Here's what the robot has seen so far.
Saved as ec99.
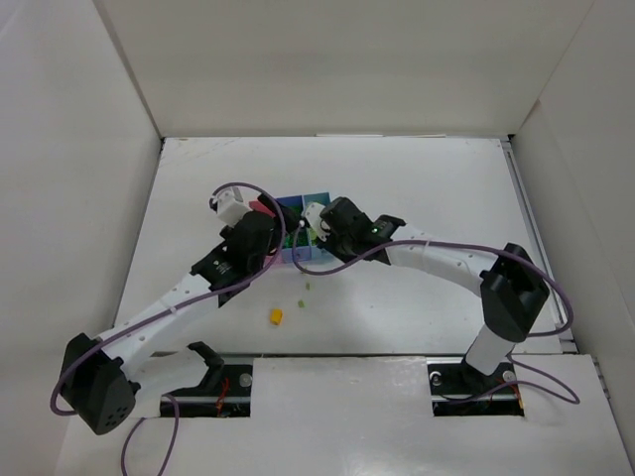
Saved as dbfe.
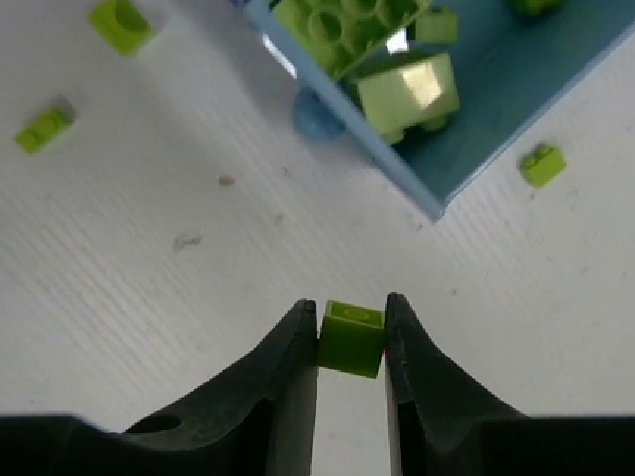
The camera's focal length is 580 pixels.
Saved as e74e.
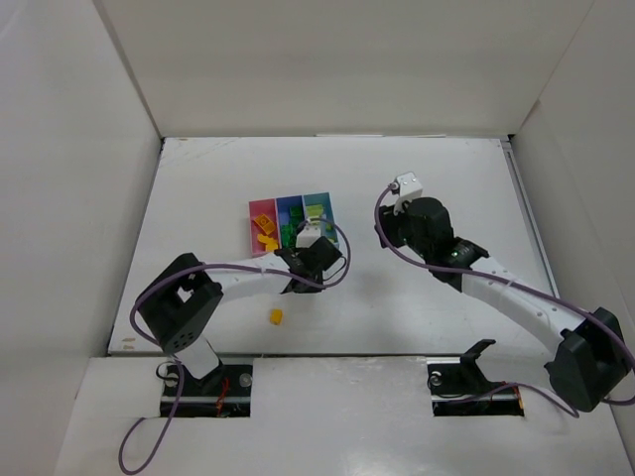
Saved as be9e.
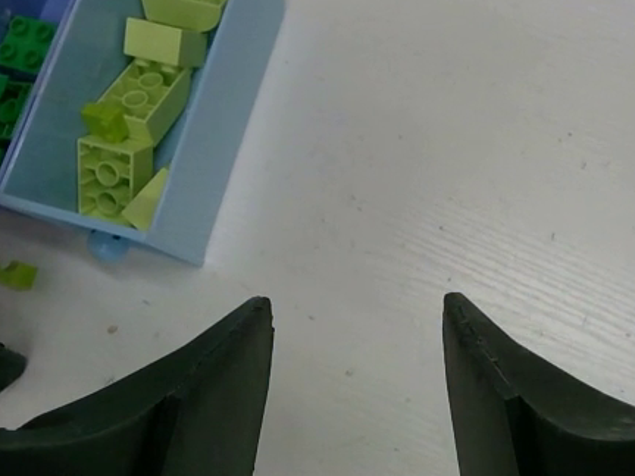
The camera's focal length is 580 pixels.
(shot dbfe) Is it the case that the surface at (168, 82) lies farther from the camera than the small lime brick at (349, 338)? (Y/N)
Y.
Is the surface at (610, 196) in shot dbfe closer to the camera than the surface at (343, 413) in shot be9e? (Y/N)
Y.
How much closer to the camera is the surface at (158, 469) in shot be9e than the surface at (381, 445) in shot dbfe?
0.194 meters.
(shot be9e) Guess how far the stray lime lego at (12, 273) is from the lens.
~0.324 meters.
